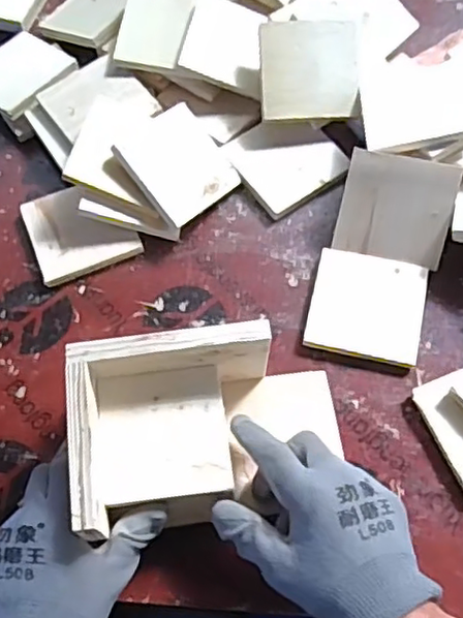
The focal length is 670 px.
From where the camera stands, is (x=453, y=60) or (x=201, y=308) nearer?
(x=201, y=308)

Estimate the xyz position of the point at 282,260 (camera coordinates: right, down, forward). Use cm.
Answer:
(4.4, -4.1, 58.8)

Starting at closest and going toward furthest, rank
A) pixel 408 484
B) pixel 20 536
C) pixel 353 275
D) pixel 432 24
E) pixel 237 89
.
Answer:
pixel 20 536 → pixel 408 484 → pixel 353 275 → pixel 237 89 → pixel 432 24

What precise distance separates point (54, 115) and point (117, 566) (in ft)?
1.340

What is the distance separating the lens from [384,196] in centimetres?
57.1

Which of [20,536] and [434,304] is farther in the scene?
[434,304]

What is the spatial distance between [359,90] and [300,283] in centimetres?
18.7

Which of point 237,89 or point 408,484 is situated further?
point 237,89

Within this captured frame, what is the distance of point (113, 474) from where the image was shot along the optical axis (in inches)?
17.64

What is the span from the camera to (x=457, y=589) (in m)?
0.479

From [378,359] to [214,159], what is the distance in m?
0.229

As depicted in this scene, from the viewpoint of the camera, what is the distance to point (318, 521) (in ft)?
1.352

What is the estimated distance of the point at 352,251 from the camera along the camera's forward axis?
1.909ft

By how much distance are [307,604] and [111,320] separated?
10.83 inches

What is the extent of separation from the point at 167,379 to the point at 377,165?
253mm

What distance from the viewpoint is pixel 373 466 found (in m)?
0.514

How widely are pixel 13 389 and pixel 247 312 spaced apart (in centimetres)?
20.4

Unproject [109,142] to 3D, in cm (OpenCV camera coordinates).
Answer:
(-10.6, -14.4, 57.6)

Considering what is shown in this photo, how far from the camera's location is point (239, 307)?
1.872ft

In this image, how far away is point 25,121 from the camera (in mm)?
634

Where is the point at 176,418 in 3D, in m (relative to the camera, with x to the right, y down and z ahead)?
(-0.040, 0.078, 0.472)

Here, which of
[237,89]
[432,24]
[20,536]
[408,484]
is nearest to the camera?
[20,536]

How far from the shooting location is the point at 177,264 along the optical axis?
58.8cm
